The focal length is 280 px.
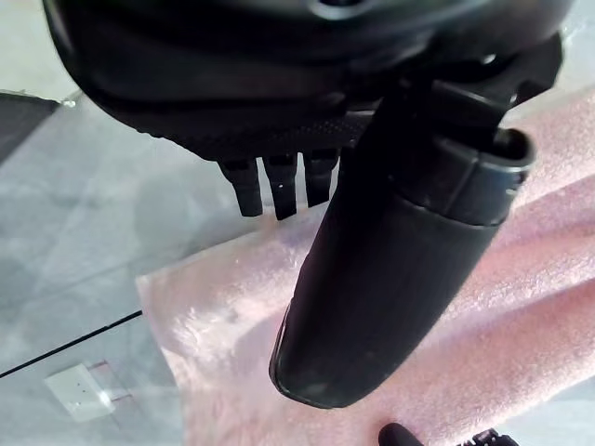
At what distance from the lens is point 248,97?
0.055m

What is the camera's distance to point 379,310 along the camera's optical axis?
0.065 meters

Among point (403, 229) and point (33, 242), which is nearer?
point (403, 229)

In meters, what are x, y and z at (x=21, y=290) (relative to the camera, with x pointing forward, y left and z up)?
(0.407, 0.423, -0.081)

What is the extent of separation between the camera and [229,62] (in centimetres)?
4.8

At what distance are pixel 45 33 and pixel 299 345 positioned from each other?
0.266 m

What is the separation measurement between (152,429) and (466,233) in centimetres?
55.4

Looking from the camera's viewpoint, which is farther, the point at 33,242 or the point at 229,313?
the point at 33,242

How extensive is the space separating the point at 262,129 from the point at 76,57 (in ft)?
0.115

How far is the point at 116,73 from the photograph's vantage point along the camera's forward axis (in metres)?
0.050

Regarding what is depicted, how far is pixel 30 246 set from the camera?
1.226 feet

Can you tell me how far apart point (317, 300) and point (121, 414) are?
21.53 inches

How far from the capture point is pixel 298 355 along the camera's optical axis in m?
0.076

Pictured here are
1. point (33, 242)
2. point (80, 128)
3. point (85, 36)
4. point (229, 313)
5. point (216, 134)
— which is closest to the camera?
point (85, 36)

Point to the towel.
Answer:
[215, 373]

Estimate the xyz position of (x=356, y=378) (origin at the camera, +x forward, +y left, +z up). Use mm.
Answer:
(78, -12, -40)

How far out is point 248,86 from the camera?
53 mm

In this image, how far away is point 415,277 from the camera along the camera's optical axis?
2.38 inches
